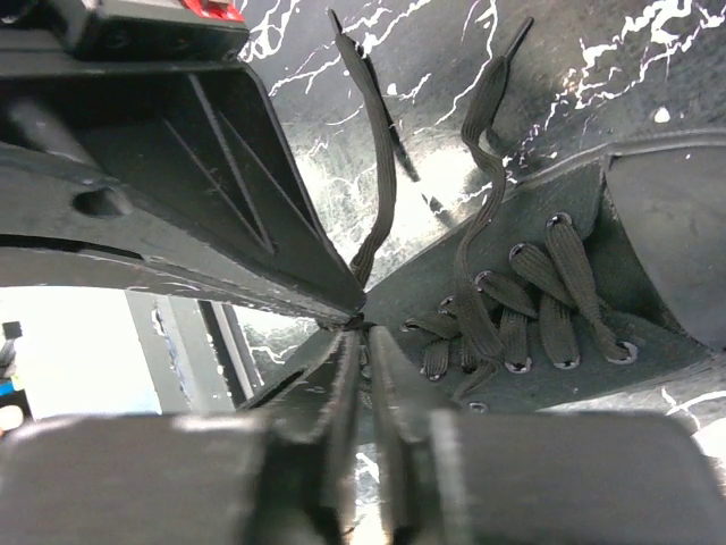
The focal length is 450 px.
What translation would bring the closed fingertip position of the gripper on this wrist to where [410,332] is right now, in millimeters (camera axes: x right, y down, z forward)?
(18, 2, 21)

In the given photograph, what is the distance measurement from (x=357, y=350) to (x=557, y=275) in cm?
7.3

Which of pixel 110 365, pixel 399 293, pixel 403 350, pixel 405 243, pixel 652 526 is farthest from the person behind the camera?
pixel 110 365

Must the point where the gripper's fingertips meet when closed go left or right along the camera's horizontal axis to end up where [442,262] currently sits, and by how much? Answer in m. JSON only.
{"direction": "right", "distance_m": 0.034}

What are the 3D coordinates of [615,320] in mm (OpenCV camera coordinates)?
(77, 13, 136)

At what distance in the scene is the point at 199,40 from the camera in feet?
0.351

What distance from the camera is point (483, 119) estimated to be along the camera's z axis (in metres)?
0.206

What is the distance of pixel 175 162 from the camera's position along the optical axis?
0.107 metres

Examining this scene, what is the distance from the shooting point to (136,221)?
89mm

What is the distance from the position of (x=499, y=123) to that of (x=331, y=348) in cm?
14.1

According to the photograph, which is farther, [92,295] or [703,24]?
[92,295]

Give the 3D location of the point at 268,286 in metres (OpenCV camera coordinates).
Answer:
(-0.026, 0.002, 0.116)

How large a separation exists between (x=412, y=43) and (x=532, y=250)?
0.443 ft

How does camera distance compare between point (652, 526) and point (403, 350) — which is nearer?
point (652, 526)

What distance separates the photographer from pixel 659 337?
0.132m

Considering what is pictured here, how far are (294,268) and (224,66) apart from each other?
0.058 meters

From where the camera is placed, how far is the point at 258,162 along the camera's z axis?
129mm

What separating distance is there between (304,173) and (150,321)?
0.244 meters

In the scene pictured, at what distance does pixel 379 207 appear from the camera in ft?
0.795

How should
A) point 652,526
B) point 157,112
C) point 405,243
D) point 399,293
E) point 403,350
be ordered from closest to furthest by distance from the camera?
point 652,526 < point 157,112 < point 403,350 < point 399,293 < point 405,243

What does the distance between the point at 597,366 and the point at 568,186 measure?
0.203 feet

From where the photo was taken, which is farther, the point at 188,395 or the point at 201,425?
the point at 188,395

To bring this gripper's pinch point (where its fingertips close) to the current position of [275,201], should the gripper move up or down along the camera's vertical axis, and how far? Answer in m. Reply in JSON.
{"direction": "up", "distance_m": 0.041}

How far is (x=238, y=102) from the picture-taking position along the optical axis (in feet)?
0.415

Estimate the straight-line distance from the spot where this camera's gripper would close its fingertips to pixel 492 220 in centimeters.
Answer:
7.2

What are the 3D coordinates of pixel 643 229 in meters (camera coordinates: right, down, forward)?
(0.084, -0.014, 0.135)

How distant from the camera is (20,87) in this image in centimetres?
7.7
